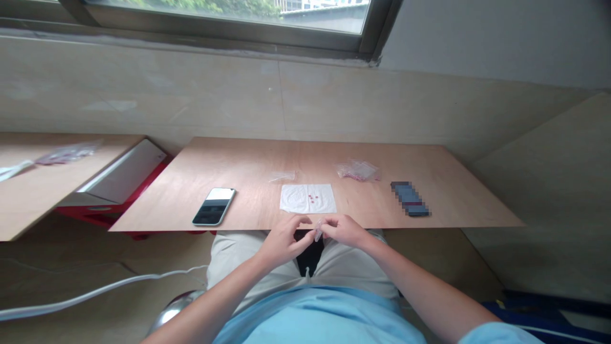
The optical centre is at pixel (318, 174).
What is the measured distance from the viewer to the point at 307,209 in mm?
484

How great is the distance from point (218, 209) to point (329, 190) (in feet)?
1.129

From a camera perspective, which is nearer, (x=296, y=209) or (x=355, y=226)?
(x=355, y=226)

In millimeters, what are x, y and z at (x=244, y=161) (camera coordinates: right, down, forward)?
(-297, -68, 621)

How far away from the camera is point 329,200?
515 millimetres

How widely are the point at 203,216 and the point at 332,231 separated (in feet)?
1.196

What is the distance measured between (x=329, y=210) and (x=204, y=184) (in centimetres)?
43.1

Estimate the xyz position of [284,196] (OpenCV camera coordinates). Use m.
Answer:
(-0.113, 0.098, 0.510)

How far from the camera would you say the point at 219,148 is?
660 mm

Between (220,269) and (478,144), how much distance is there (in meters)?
1.172

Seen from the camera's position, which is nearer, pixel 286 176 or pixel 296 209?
pixel 296 209

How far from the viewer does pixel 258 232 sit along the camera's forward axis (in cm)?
43.7

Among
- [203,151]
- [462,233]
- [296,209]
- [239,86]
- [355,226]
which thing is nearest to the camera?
[355,226]

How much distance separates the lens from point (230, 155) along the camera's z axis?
2.102 ft

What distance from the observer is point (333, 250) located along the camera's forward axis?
1.491 ft

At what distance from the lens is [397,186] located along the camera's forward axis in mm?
559

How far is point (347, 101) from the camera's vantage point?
56.7 cm

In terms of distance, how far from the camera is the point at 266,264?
28.2cm

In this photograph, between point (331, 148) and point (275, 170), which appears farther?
point (331, 148)

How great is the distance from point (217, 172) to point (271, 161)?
0.197 meters

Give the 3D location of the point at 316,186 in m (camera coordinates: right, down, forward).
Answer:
(-0.009, 0.056, 0.550)

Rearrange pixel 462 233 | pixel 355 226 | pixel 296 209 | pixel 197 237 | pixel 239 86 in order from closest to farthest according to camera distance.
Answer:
pixel 355 226, pixel 296 209, pixel 239 86, pixel 197 237, pixel 462 233

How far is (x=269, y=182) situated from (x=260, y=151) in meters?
0.222
